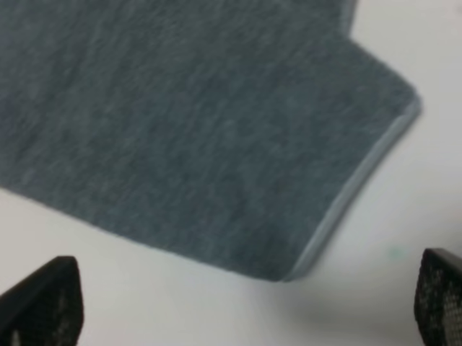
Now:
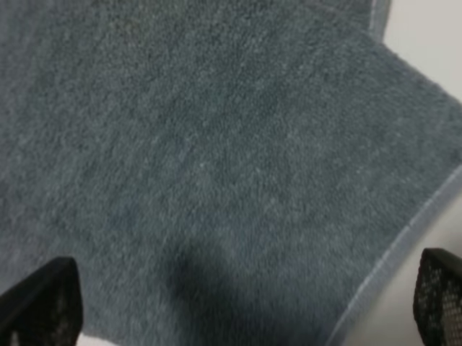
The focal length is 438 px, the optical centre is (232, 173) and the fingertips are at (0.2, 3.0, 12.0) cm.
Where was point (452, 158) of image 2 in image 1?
[394, 110]
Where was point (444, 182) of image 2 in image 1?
[389, 127]
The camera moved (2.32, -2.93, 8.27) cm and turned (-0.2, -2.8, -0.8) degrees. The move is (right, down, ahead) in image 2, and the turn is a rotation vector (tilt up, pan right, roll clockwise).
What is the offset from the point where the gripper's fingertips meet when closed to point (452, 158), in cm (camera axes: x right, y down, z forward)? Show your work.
Same point in image 1: (394, 110)
Lens distortion: small
Corrected for the turn = (394, 110) rotated by (0.2, 2.8, 0.8) degrees = (420, 110)
Parallax in y = 110 − 158 = -48 px
Pixels from centre = 110 − 173 = -63 px
Depth = (focal length × move down − pixels from centre × move ahead) / parallax = (438 × (-2.93) − (-63) × 8.27) / (-48) = (-1283.34 − (-521.01)) / (-48) = -762.33 / (-48) = 15.9 cm
Right of the camera = (x − centre x) × depth / focal length = (452 − 232) × 15.9 / 438 = 8.0 cm
Down from the camera = (y − centre y) × depth / focal length = (158 − 173) × 15.9 / 438 = -0.5 cm
From the fingertips = (right, down, depth) − fingertips = (8.0, -0.5, 15.9) − (0.2, 3.0, 12.0) = (7.8, -3.5, 3.9) cm
Would the fingertips close on that exact spot? no
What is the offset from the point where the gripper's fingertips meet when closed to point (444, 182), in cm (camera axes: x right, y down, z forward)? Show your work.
Same point in image 1: (389, 127)
Lens distortion: small
Corrected for the turn = (389, 127) rotated by (0.2, 2.8, 0.8) degrees = (414, 127)
Parallax in y = 127 − 182 = -55 px
Pixels from centre = 127 − 173 = -46 px
Depth = (focal length × move down − pixels from centre × move ahead) / parallax = (438 × (-2.93) − (-46) × 8.27) / (-55) = (-1283.34 − (-380.42)) / (-55) = -902.92 / (-55) = 16.4 cm
Right of the camera = (x − centre x) × depth / focal length = (444 − 232) × 16.4 / 438 = 7.9 cm
Down from the camera = (y − centre y) × depth / focal length = (182 − 173) × 16.4 / 438 = 0.3 cm
From the fingertips = (right, down, depth) − fingertips = (7.9, 0.3, 16.4) − (0.2, 3.0, 12.0) = (7.7, -2.7, 4.4) cm
Would the fingertips close on that exact spot? no
